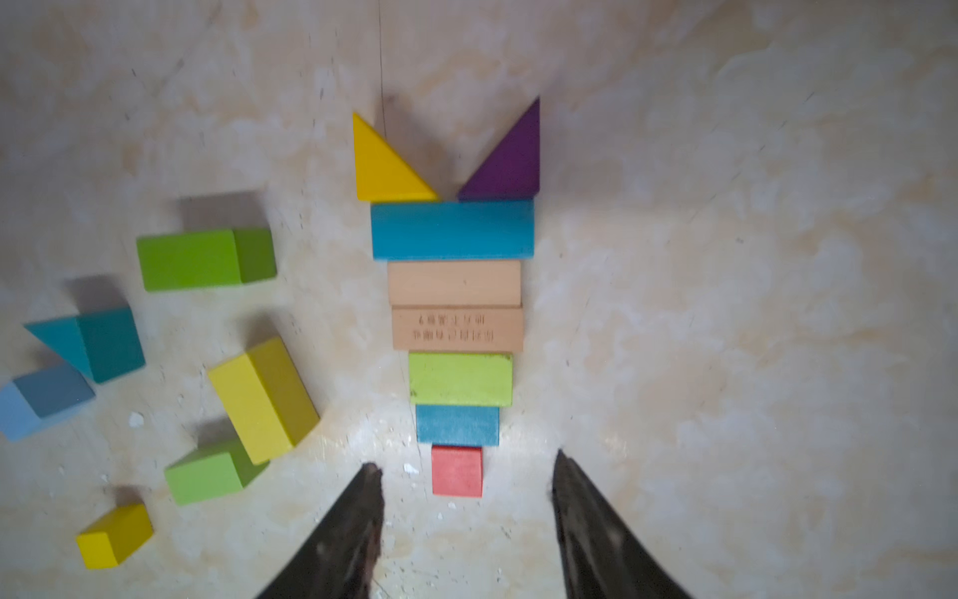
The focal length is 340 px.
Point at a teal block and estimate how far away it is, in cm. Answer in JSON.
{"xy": [95, 340], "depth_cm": 20.6}
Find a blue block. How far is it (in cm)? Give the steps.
Pixel: (434, 229)
Edges: (372, 233), (533, 228)
Size in pixels = √((533 - 372)² + (233 - 228)²) = 161 px
True size ≈ 8.9 cm
Depth = focal length · true size / size in pixels = 340 · 8.9 / 161 = 18.8 cm
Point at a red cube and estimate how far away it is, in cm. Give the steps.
Pixel: (457, 462)
Edges: (432, 471), (482, 471)
Size in pixels = 482 - 432 = 50 px
True size ≈ 3.0 cm
Depth = focal length · true size / size in pixels = 340 · 3.0 / 50 = 20.4 cm
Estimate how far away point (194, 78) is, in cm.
20.2
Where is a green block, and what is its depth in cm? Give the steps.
Pixel: (450, 379)
Edges: (410, 379), (512, 380)
Size in pixels = √((512 - 410)² + (380 - 379)²) = 102 px
True size ≈ 5.9 cm
Depth = focal length · true size / size in pixels = 340 · 5.9 / 102 = 19.7 cm
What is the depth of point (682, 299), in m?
0.19
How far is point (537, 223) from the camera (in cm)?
19.3
